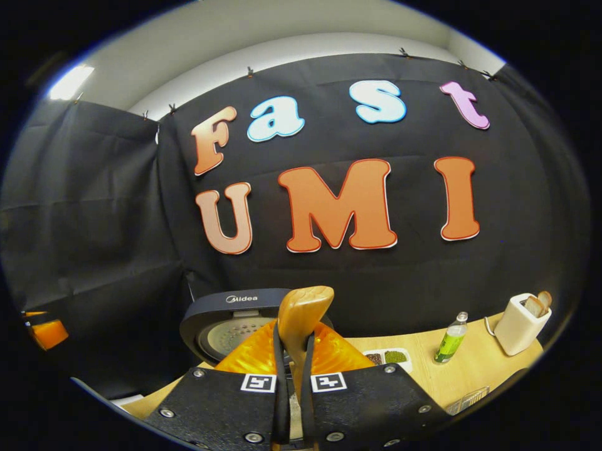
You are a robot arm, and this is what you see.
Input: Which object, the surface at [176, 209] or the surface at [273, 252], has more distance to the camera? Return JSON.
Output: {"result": "surface at [176, 209]"}
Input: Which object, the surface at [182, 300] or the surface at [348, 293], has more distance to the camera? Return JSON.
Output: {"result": "surface at [182, 300]"}
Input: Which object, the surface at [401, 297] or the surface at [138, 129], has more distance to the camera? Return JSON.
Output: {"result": "surface at [138, 129]"}
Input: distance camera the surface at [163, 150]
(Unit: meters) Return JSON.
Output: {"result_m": 0.861}
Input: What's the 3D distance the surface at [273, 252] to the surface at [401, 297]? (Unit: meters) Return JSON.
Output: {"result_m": 0.498}
